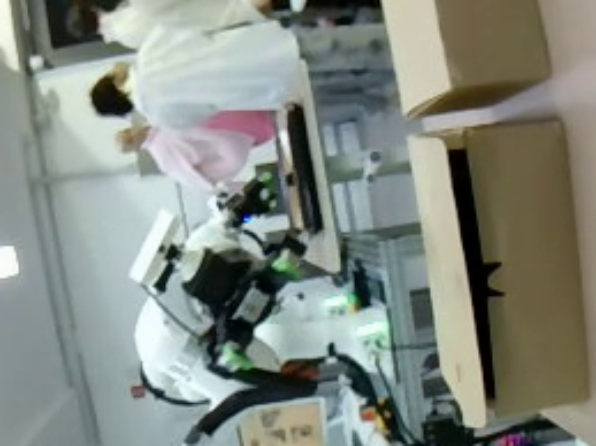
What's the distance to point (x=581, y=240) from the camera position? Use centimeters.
Looks like 65.8 centimeters.

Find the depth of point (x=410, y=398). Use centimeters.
I'd say 244.6 centimeters.

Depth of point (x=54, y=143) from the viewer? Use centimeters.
Maybe 587.2 centimeters.

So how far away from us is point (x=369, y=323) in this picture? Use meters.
Close to 2.517 meters.

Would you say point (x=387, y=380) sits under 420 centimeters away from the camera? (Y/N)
Y

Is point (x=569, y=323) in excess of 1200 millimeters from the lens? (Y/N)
N

